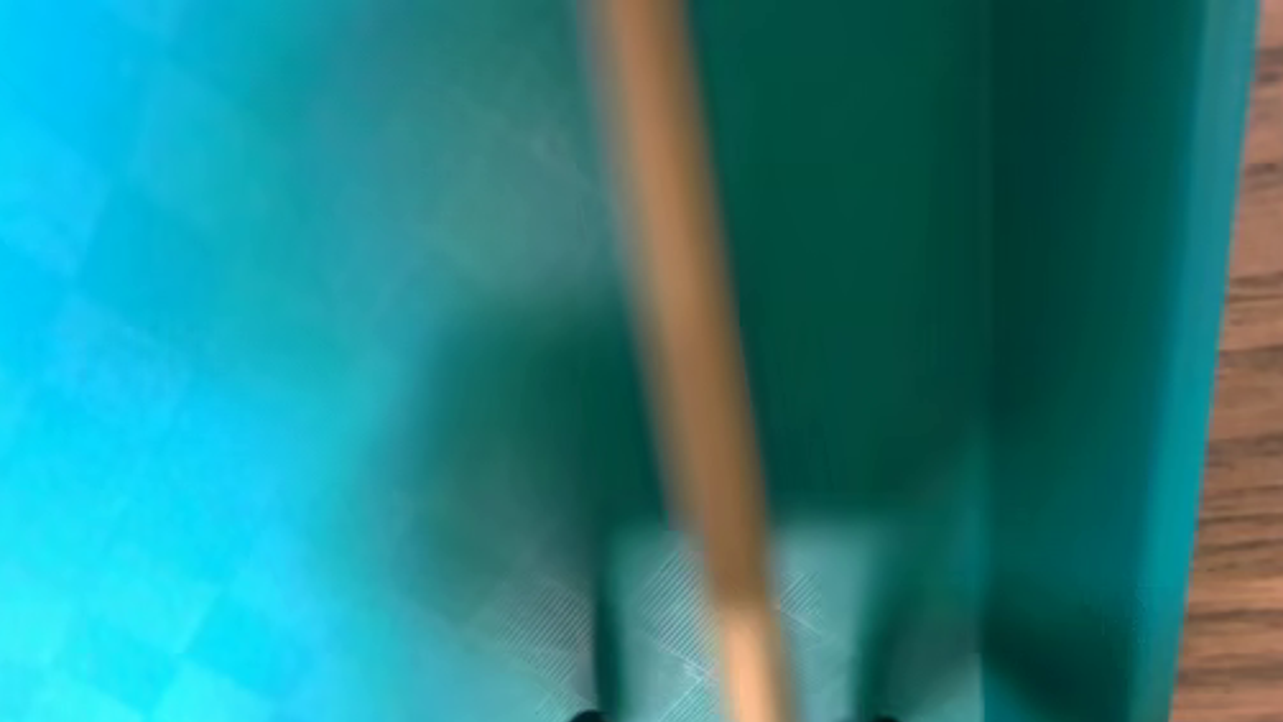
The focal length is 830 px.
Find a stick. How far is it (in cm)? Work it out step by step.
Position in the image: (687, 383)
Opposite edges: (663, 466), (756, 450)
Span in the image = √((756 − 663)² + (466 − 450)²) = 94 px
True span ≈ 1.0 cm
Distance from the camera = focal length × true span ÷ span in the image = 830 × 1.0 ÷ 94 = 8.8 cm
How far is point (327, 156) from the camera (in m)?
0.075
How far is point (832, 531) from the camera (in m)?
0.093
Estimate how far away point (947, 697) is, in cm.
10.2
